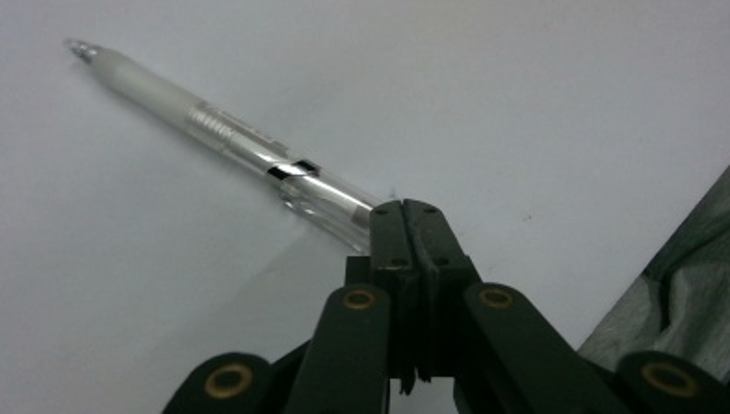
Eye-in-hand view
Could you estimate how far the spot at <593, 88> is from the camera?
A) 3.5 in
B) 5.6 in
B)
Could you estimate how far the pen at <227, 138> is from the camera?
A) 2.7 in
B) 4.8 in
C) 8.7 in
B)
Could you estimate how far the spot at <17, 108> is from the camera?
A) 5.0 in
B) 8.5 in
A)
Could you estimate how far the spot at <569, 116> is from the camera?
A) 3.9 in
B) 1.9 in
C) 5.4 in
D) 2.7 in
C)
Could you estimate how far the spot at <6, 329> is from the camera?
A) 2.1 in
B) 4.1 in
B)
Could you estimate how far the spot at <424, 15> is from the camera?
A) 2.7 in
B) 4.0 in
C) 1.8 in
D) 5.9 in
D)
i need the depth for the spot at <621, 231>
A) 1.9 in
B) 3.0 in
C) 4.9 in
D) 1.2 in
C)
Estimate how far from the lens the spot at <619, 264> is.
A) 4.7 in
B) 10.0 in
A)
